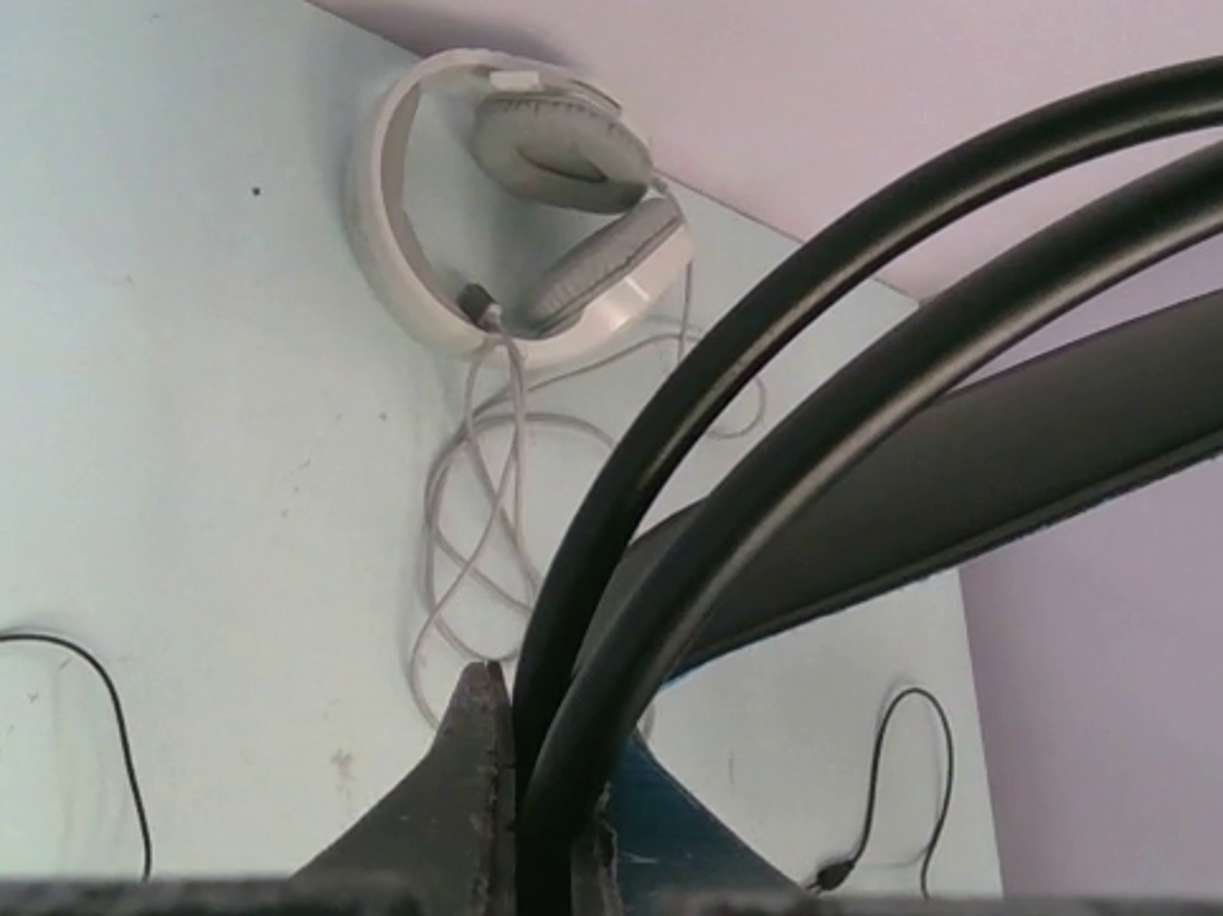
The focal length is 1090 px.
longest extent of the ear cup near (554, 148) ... 10.9 cm.
